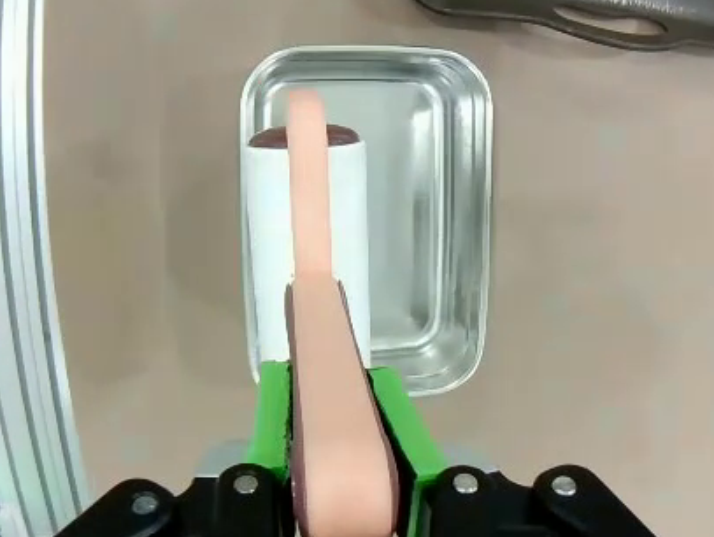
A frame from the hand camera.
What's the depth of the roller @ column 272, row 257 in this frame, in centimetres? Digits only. 20.2
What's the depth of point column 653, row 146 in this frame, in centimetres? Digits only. 39.7
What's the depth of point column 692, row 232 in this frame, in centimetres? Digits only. 41.7
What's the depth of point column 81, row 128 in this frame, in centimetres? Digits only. 33.6
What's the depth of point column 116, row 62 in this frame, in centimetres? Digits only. 33.1
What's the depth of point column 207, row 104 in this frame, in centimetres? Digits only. 34.6
